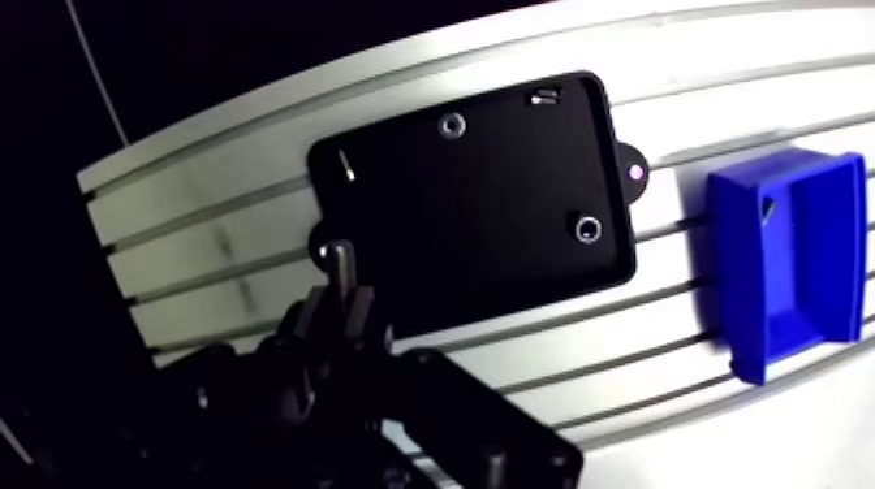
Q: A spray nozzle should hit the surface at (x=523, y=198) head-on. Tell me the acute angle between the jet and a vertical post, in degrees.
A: 1
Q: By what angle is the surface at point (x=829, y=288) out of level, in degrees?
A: 84
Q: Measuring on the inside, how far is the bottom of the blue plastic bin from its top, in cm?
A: 7
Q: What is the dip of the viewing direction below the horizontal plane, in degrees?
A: 74
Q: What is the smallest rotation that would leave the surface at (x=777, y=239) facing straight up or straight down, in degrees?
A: 2
